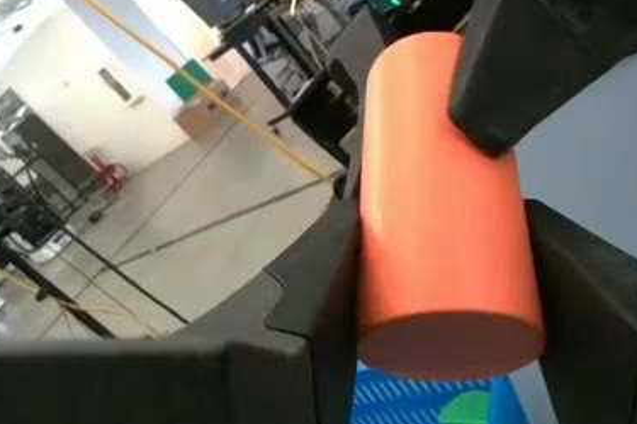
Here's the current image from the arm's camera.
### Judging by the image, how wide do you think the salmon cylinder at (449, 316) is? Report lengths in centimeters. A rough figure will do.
3 cm

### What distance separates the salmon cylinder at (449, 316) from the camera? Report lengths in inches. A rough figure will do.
3 in

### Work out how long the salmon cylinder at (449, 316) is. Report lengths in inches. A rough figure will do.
3 in

